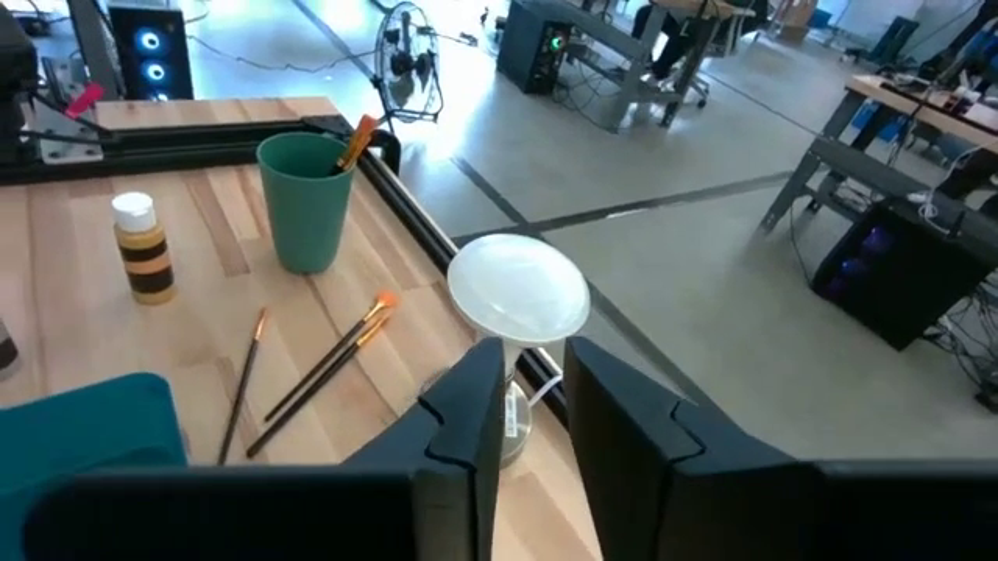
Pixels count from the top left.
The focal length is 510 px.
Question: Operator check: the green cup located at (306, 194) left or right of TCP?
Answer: left

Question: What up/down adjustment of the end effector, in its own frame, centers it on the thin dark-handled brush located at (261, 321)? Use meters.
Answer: down 0.144 meters

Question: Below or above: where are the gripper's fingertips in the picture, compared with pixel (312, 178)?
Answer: below

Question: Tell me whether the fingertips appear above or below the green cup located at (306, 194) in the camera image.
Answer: below

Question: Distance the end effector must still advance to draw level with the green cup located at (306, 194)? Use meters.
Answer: approx. 0.353 meters

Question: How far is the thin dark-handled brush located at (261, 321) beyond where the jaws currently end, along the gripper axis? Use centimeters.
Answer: approx. 31.9 centimeters

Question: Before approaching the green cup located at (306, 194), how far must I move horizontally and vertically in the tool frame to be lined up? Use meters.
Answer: left 0.180 meters, down 0.034 meters

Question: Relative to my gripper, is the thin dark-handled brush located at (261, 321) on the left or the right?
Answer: left

